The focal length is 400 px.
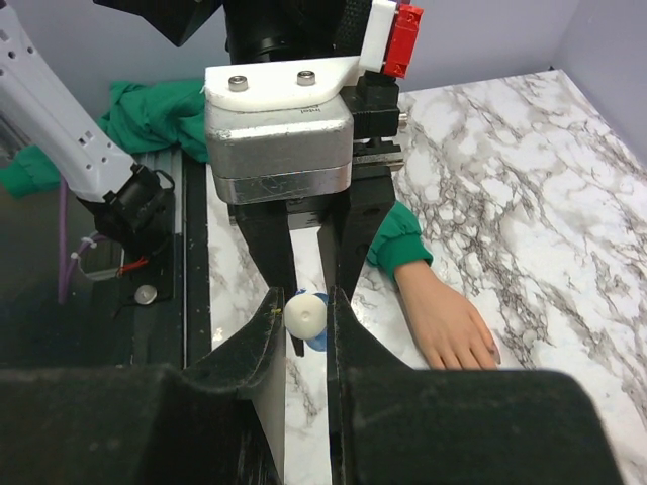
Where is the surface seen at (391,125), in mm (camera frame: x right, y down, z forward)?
(20, -36, 121)

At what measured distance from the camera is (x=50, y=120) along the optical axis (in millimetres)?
378

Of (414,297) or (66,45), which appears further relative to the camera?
(66,45)

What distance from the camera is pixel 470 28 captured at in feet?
2.337

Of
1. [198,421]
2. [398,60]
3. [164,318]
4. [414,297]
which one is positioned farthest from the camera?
[164,318]

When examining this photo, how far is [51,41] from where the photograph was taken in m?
0.602

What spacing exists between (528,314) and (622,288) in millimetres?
139

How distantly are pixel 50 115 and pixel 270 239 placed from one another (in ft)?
1.095

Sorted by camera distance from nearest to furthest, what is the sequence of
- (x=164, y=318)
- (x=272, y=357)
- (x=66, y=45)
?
(x=272, y=357), (x=164, y=318), (x=66, y=45)

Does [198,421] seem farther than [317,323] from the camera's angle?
No

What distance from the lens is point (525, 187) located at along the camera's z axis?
2.039 ft

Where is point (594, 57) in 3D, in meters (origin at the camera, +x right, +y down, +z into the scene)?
(0.483, -0.337, 0.705)

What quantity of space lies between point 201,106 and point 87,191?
0.285 m

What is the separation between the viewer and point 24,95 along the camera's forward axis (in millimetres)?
354

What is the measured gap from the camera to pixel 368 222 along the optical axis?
18.3 cm

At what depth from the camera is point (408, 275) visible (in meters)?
0.499

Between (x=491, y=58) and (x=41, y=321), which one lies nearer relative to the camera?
(x=41, y=321)

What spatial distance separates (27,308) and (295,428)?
407 mm

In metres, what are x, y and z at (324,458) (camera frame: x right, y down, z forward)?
(-0.002, 0.234, 0.432)

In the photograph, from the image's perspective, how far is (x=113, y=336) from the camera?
20.28 inches

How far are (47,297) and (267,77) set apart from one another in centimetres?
58.3

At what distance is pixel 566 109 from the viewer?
71.4cm

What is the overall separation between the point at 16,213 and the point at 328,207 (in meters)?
0.654
